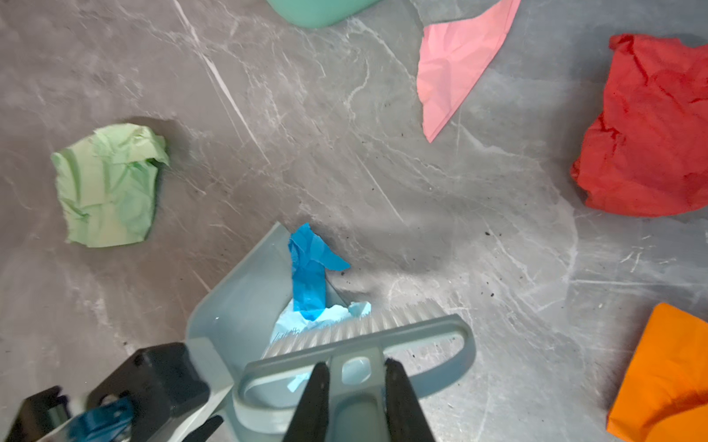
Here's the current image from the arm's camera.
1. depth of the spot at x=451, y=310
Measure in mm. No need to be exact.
Close to 214mm.
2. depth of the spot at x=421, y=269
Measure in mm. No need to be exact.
Close to 222mm.
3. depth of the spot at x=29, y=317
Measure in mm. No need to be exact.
Close to 324mm.
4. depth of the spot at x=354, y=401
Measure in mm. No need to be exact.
Close to 75mm.
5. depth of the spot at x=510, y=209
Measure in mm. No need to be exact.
Close to 209mm.
